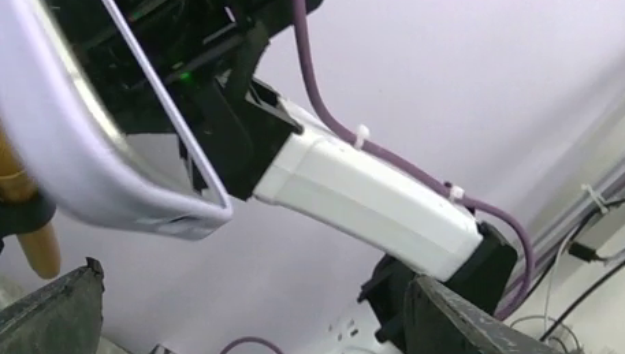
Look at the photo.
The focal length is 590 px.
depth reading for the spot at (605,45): 79 cm
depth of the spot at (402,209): 40 cm
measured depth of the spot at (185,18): 30 cm
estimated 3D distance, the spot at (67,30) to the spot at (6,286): 62 cm
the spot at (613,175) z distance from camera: 76 cm
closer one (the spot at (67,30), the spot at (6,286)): the spot at (67,30)
